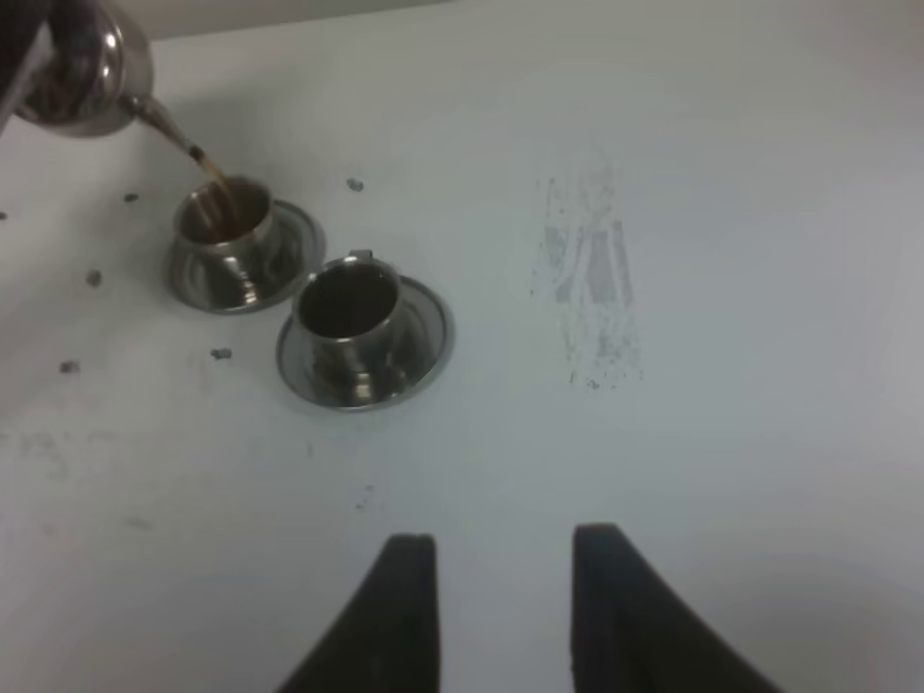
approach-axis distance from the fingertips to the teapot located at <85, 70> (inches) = 12.7
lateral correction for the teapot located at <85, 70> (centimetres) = left by 17.4
